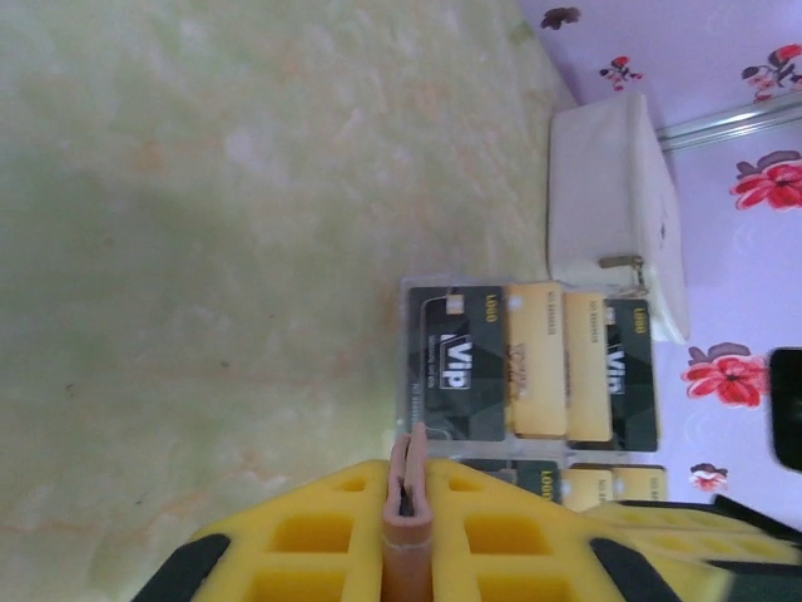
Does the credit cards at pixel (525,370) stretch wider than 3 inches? no
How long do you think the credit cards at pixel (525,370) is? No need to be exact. around 3 inches
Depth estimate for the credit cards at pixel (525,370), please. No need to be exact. The credit cards at pixel (525,370) sits about 11 inches away.
